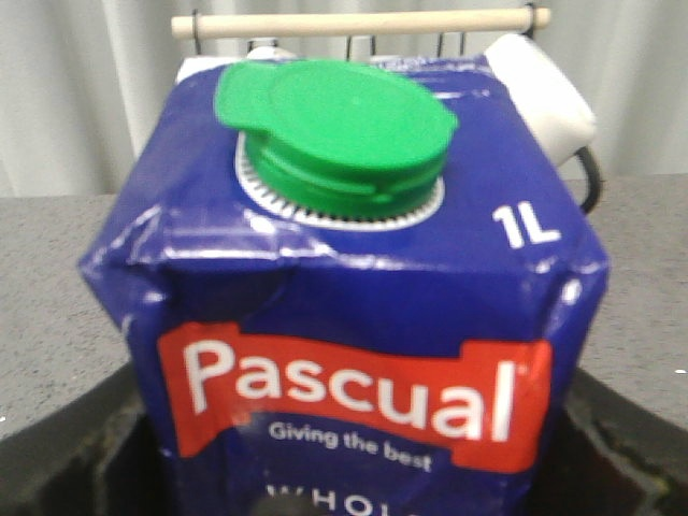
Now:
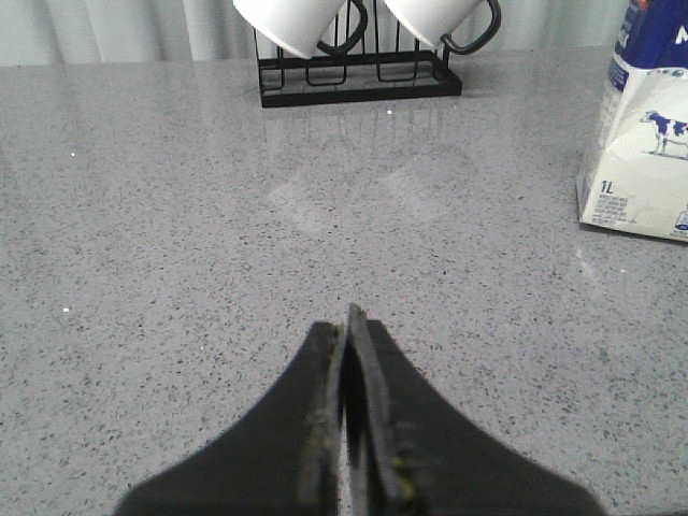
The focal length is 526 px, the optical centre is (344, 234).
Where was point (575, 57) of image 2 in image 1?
[666, 199]
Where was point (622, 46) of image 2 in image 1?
out of view
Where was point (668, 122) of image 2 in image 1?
out of view
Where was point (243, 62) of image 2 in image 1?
hidden
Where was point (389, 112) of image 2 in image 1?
hidden
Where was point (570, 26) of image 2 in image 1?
[651, 151]
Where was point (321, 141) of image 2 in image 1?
hidden
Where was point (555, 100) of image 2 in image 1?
[670, 297]
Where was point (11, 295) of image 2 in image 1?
out of view
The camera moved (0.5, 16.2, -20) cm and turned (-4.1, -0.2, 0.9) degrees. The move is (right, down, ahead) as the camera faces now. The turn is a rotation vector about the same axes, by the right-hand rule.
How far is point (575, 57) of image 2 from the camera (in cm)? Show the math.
Same point in image 1: (666, 199)
Lens distortion: small
Corrected for the turn = (666, 199) rotated by (4.1, 0.2, -0.9) degrees = (670, 156)
Disparity in y = 156 − 57 = 99 px
Pixels from centre = 156 − 234 = -78 px
Depth = (focal length × move down − pixels from centre × move ahead) / disparity = (526 × 16.2 − (-78) × (-20)) / 99 = (8521.2 − 1560) / 99 = 6961.2 / 99 = 70.3 cm
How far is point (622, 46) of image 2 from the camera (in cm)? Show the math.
Same point in image 1: out of view, so can't triangulate
Depth by eye ≈ 32.8 cm
